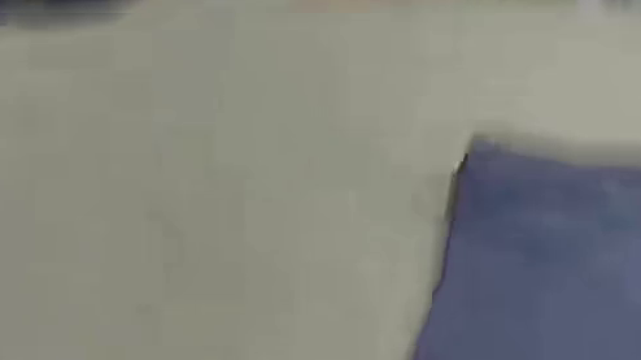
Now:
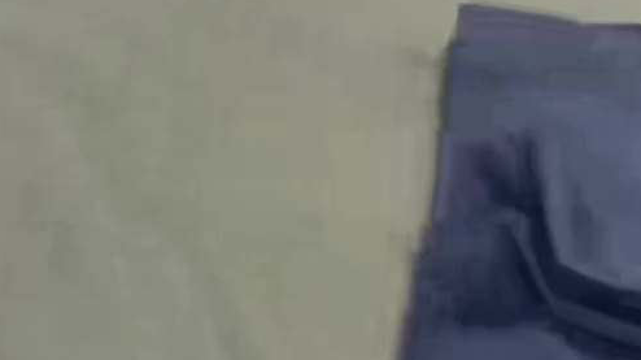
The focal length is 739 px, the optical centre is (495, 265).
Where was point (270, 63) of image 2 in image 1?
[309, 174]
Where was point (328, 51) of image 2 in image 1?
[357, 168]
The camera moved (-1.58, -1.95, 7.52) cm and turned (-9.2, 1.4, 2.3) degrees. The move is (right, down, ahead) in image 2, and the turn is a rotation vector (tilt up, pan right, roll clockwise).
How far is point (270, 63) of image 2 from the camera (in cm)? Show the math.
Match in image 1: (309, 174)
Lens distortion: too large to triangulate
Depth ~ 34.8 cm
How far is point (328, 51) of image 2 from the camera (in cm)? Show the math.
Match in image 1: (357, 168)
Lens distortion: too large to triangulate
Depth ~ 35.6 cm
